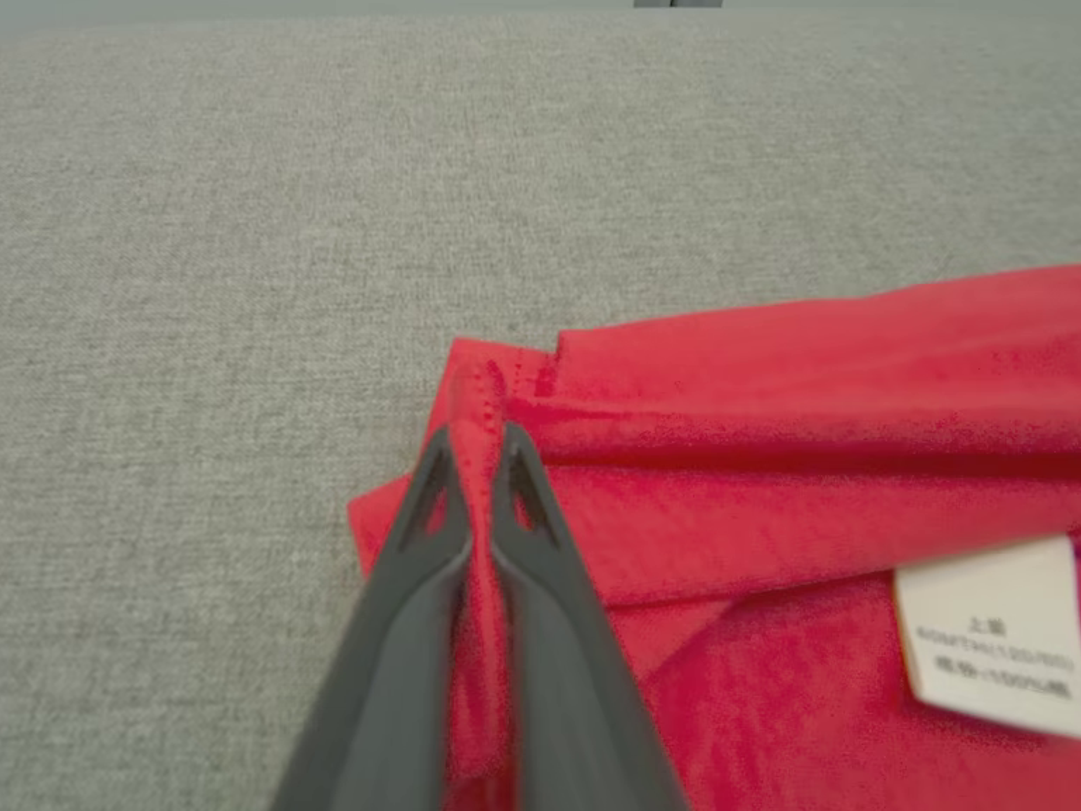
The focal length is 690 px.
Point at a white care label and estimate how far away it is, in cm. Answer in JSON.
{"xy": [986, 603], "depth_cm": 10.5}
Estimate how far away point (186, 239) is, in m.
0.17
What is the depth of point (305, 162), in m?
0.20
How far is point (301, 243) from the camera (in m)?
0.17
